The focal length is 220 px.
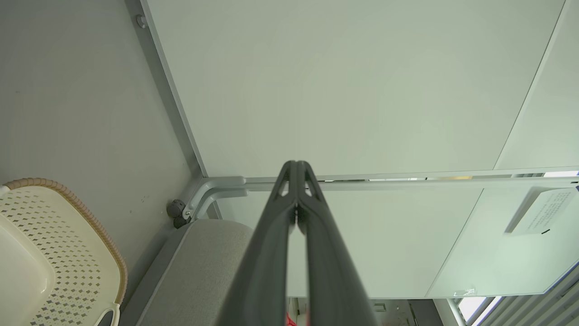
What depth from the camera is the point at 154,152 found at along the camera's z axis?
72.6 centimetres

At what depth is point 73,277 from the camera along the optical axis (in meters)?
0.41

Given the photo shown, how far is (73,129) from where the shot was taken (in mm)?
473

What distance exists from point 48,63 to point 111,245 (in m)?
0.39

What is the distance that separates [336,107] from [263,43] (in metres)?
0.29

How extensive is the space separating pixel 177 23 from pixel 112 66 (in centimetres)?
21.1

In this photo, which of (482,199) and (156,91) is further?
(482,199)

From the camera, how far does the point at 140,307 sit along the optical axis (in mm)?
518

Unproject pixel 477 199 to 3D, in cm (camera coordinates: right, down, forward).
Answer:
(78.2, 17.8, 89.9)

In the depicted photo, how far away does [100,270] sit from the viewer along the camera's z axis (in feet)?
1.35

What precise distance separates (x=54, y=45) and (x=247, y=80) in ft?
1.47

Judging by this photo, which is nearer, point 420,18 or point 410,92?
point 420,18

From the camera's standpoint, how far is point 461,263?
44.65 inches

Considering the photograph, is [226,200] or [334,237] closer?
[334,237]

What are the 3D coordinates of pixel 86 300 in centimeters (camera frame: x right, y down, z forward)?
(-38.3, 27.2, 39.3)

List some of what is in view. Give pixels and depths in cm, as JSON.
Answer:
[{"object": "basket", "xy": [58, 226], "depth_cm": 36.3}, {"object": "seat", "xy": [203, 271], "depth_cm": 58.4}]

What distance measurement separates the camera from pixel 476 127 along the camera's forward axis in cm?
73.1

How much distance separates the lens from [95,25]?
20.49 inches
